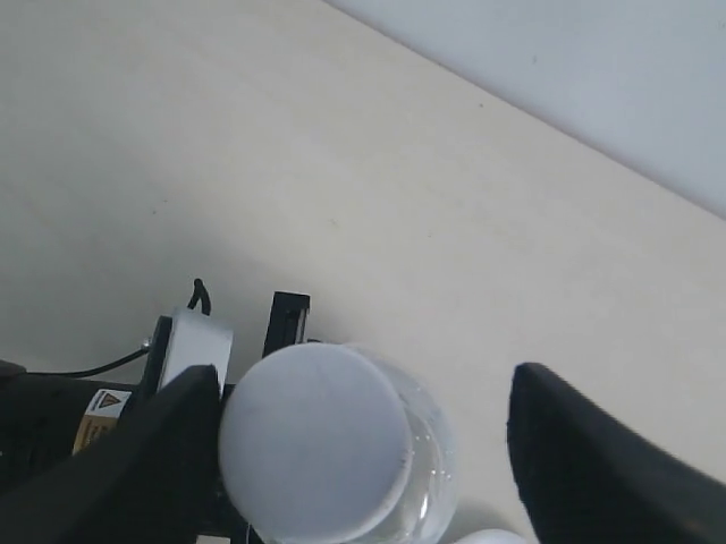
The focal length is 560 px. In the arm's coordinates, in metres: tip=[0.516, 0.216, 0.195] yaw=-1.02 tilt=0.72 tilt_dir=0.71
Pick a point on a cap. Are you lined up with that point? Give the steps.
Cap: pixel (312, 443)
Spot straight below the gripper: (368, 406)
Gap right in the picture ≈ -0.009 m
Gap up in the picture ≈ -0.007 m
Picture right, in the arm's axes = (cos(yaw), sin(yaw)) = (cos(-1.02), sin(-1.02)) = (0.523, -0.852)
Picture up, in the arm's axes = (-sin(yaw), cos(yaw)) = (0.852, 0.523)
Move = gap right × picture right + gap up × picture up = -0.009 × (0.523, -0.852) + (-0.007) × (0.852, 0.523) = (-0.011, 0.004) m
Target = tip + move = (0.516, 0.216) + (-0.011, 0.004) = (0.505, 0.220) m
Length of the move = √((-0.011)² + 0.004²) = 0.012 m
Lined up (within 0.02 m)? 0.012 < 0.02, so yes
